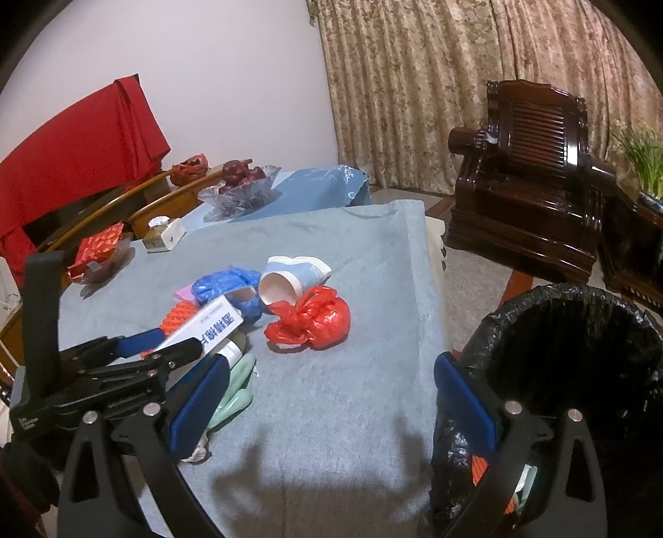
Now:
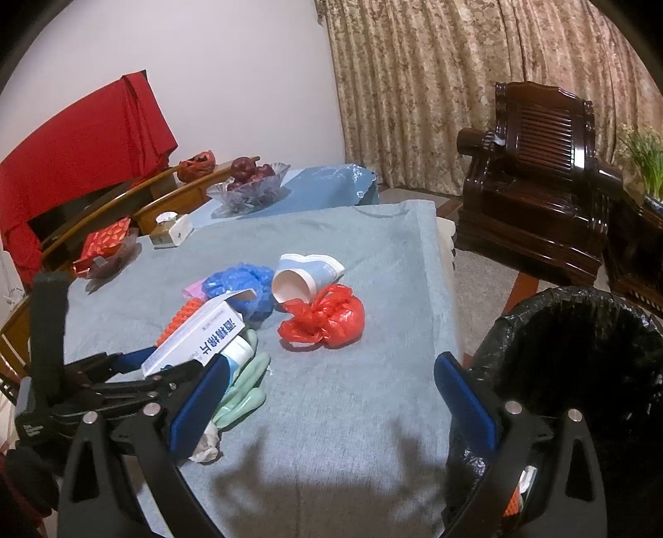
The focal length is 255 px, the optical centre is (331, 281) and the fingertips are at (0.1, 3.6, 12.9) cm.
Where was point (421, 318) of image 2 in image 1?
[407, 319]
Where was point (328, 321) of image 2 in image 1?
[313, 323]
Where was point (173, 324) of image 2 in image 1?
[163, 326]
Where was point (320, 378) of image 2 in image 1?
[305, 379]
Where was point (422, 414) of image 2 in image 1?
[407, 415]
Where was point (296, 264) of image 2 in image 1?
[282, 267]
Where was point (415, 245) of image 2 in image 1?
[402, 245]
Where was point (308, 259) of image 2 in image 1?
[295, 261]
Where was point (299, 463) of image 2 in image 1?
[285, 463]
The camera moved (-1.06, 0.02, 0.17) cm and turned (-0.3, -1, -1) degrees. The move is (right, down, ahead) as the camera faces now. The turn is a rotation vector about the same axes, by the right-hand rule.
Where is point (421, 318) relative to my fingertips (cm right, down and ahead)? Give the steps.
In image 1: (407, 319)
Lens distortion: too large to triangulate
Depth by eye ≈ 23.5 cm
Right of the camera ≈ 8.7 cm
Down from the camera ≈ 3.6 cm
Offset = (right, down, depth) - fingertips = (8.7, 3.6, 23.5) - (0.1, 3.6, 12.9) = (8.6, 0.0, 10.6) cm
Is that point where the fingertips would close? no
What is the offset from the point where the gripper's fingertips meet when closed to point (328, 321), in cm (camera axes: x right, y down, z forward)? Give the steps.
In image 1: (313, 323)
Lens distortion: small
Without the rotation = (313, 323) rotated by (0.3, 1, 1) degrees = (317, 321)
Disparity in x = 317 - 328 = -11 px
Pixels from centre = 317 - 331 = -14 px
Depth = (focal length × move right - pixels from centre × move ahead) / disparity = (255 × (-1.06) - (-14) × 0.17) / (-11) = (-270.3 - (-2.38)) / (-11) = -267.92 / (-11) = 24.4 cm
Right of the camera = (x - centre x) × depth / focal length = (328 - 331) × 24.4 / 255 = -0.3 cm
Down from the camera = (y - centre y) × depth / focal length = (321 - 281) × 24.4 / 255 = 3.8 cm
Offset = (right, down, depth) - fingertips = (-0.3, 3.8, 24.4) - (0.1, 3.6, 12.9) = (-0.4, 0.2, 11.5) cm
Is that point where the fingertips would close? no
